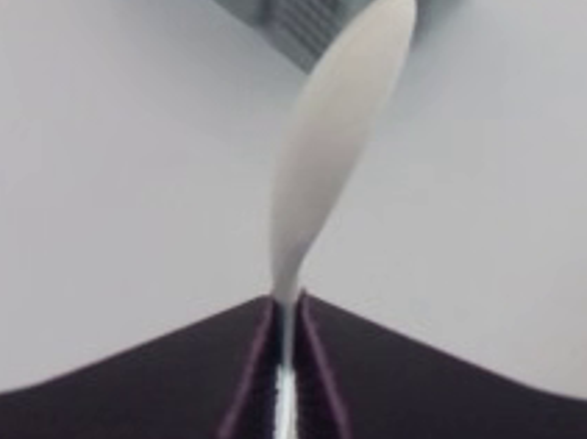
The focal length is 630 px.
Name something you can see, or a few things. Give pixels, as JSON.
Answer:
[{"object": "spoon", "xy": [346, 104]}]

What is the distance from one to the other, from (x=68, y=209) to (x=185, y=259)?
60 millimetres

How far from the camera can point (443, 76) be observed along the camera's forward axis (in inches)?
13.61

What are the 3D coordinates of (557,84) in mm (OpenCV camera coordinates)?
(161, -79, 356)

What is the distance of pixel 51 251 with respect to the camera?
0.268m

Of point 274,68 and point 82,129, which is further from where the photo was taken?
point 274,68

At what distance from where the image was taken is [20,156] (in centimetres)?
28.8

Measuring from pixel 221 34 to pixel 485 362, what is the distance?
221mm

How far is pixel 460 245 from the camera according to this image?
0.294 m

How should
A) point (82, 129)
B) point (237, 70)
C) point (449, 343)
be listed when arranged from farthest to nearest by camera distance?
point (237, 70), point (82, 129), point (449, 343)

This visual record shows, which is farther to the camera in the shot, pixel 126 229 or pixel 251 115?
pixel 251 115

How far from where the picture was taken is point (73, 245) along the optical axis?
27.1 centimetres

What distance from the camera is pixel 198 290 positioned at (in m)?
0.269

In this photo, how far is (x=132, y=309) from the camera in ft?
0.857

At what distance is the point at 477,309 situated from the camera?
279 millimetres

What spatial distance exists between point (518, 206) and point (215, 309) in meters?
0.160

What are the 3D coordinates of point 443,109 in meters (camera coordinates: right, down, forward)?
(0.082, -0.059, 0.333)
